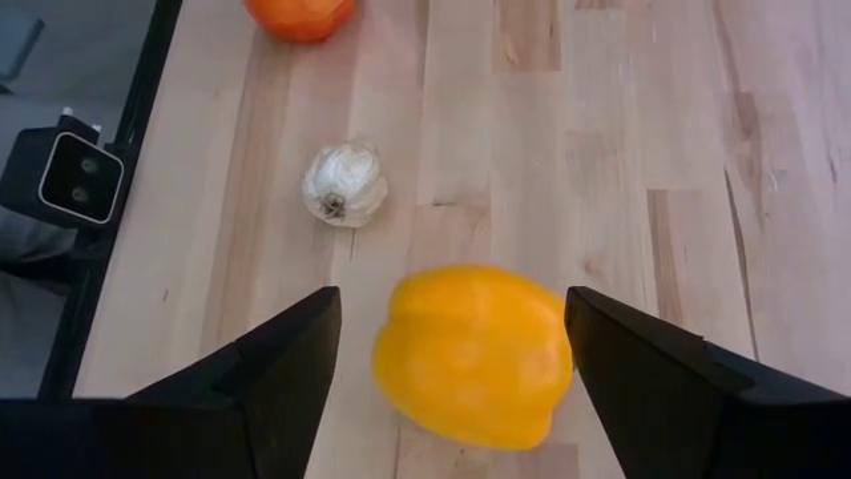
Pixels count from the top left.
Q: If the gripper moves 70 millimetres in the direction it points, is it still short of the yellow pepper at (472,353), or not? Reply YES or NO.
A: NO
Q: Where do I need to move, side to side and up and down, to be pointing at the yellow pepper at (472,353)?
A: 7 millimetres to the right and 42 millimetres down, then it's aligned.
